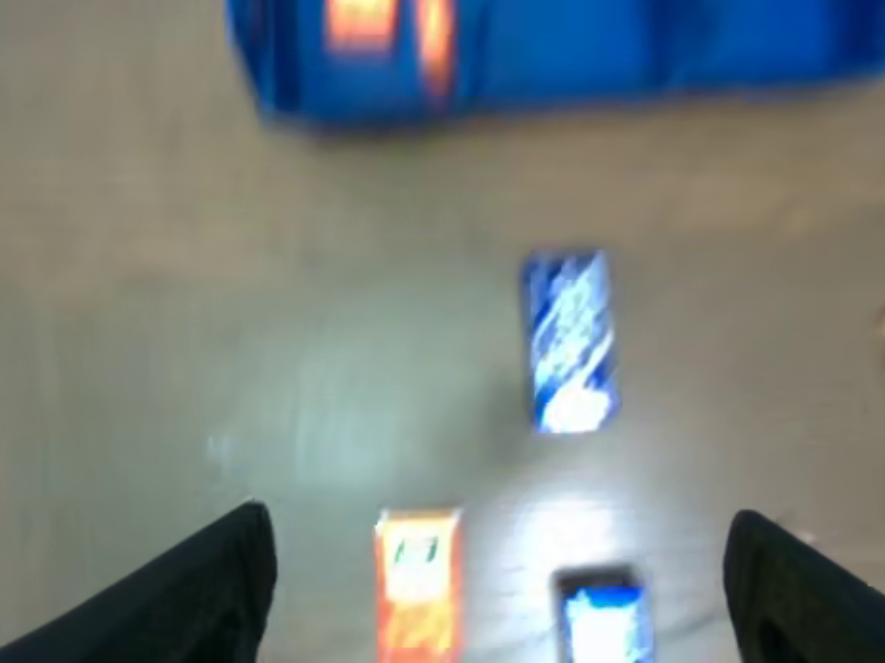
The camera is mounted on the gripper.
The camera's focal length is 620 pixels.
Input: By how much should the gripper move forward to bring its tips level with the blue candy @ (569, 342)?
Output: About 17.2 centimeters
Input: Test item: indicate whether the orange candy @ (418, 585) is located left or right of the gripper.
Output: Left
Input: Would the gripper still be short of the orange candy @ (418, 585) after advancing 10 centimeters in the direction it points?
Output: Yes
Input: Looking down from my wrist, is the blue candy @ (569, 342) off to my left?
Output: No
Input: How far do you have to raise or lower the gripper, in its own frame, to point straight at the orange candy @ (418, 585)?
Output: 15.9 centimeters down
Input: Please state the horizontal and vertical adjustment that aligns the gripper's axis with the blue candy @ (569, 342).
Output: 2.5 centimeters right; 5.7 centimeters down
